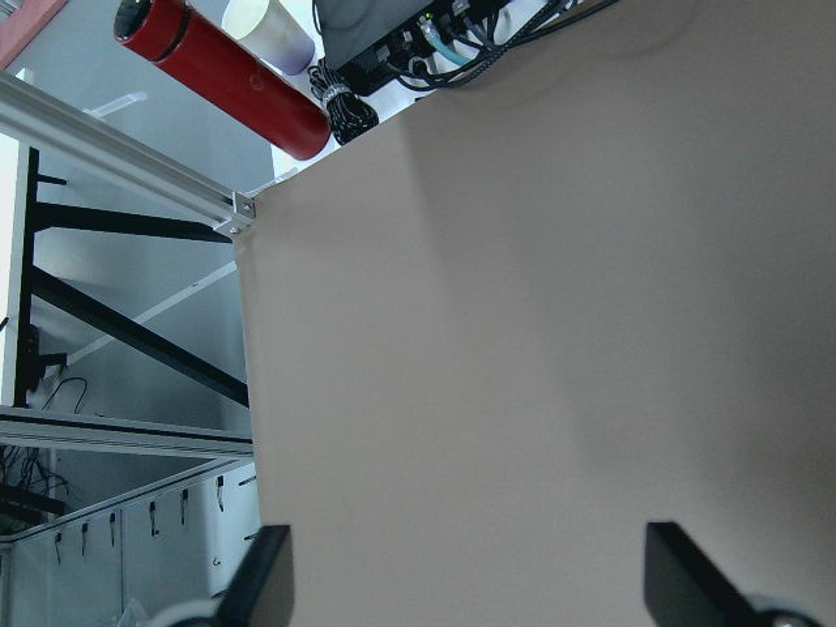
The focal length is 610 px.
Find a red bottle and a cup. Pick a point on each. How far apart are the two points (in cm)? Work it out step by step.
Red bottle: at (163, 32), depth ≈ 51.3 cm
Cup: at (259, 25), depth ≈ 66.2 cm
Gap in the image plane ≈ 8.7 cm
Depth gap = 66.2 − 51.3 = 14.9 cm
Distance = √(gap in the image plane² + depth gap²) = √(8.7² + 14.9²) = 17.3 cm
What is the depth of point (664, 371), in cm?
38.0
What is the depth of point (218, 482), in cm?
148.0
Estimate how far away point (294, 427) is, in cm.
51.1
